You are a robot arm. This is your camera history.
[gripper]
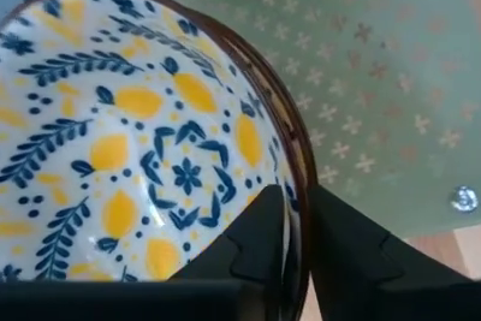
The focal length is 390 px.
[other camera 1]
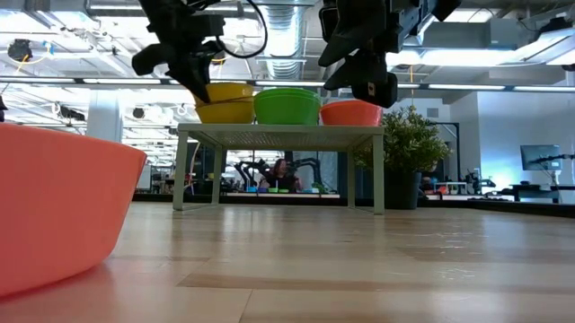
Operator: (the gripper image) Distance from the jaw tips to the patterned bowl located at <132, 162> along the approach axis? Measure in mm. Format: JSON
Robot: {"estimate_mm": 41}
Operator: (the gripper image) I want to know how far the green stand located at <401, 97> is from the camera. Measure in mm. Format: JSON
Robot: {"estimate_mm": 144}
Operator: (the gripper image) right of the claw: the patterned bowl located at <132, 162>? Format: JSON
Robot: {"estimate": false}
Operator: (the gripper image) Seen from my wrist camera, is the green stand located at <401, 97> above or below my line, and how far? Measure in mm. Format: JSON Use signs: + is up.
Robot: {"up_mm": 20}
